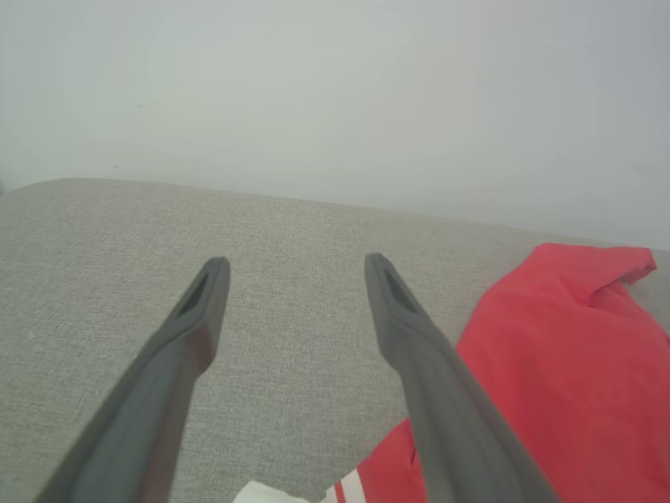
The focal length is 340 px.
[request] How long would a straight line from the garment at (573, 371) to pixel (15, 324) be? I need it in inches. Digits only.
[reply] 14.9
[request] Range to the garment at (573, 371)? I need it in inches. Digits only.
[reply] 9.1
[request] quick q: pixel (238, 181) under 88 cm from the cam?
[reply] Yes
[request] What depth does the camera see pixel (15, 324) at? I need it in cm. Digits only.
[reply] 21.7
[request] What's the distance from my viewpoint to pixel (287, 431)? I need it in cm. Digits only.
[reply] 19.3
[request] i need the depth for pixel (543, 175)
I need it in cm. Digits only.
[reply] 59.7
